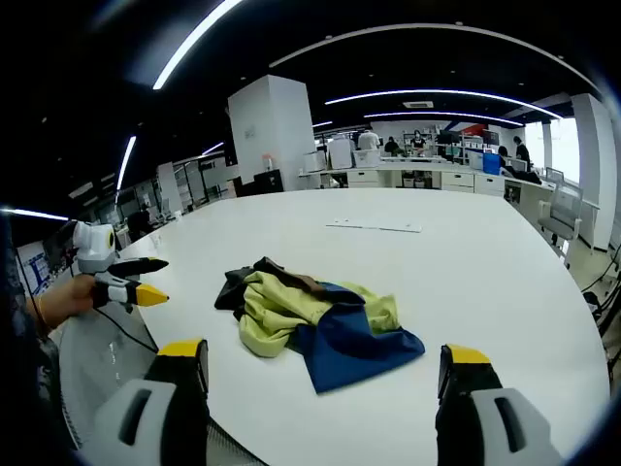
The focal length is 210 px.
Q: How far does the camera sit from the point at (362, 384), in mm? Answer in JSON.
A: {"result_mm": 190}
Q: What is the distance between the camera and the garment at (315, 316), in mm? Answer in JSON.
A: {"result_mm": 261}
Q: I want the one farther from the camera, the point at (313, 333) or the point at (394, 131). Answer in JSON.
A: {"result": "point at (394, 131)"}
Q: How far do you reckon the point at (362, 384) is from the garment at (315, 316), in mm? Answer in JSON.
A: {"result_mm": 109}
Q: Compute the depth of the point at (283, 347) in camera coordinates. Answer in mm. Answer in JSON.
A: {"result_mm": 258}
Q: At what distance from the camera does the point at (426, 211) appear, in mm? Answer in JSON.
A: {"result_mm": 641}
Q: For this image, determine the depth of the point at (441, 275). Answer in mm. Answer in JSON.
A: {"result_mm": 334}
